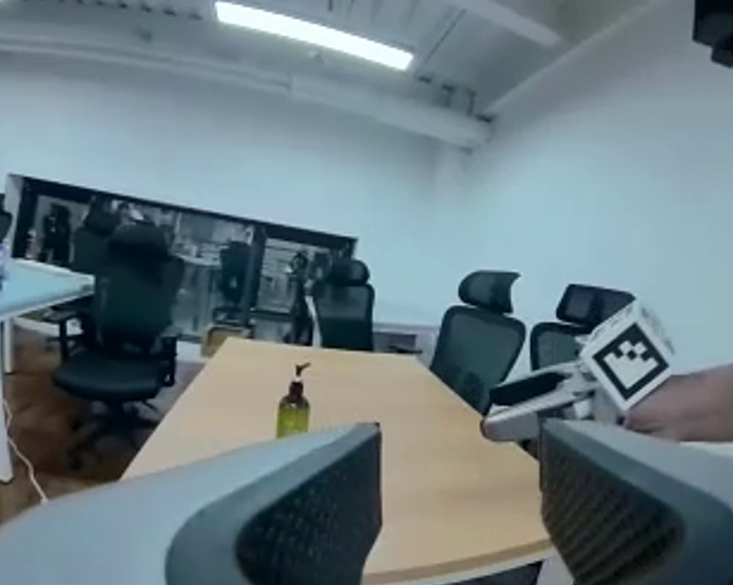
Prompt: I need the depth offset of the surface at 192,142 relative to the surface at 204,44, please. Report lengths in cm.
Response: 44 centimeters

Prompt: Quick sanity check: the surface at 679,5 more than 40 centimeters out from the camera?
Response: Yes

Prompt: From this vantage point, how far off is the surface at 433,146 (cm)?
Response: 284 centimeters

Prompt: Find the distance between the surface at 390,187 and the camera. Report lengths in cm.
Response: 283 centimeters

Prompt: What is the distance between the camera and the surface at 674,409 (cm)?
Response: 22 centimeters

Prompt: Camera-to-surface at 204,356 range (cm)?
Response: 278 centimeters

